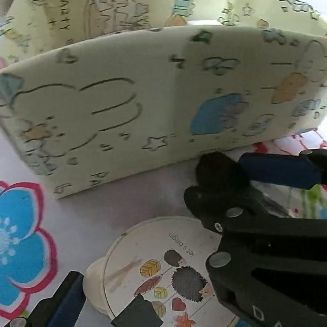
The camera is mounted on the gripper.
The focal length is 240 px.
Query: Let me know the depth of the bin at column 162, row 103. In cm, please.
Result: Somewhere near 9.8 cm.
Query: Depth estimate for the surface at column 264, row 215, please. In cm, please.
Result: Looks like 8.5 cm.
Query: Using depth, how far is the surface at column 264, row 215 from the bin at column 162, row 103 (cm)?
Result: I'd say 6.0 cm.
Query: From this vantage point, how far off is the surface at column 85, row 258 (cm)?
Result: Around 12.3 cm.
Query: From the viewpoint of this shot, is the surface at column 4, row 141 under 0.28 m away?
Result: Yes
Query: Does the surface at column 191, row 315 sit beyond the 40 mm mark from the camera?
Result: Yes
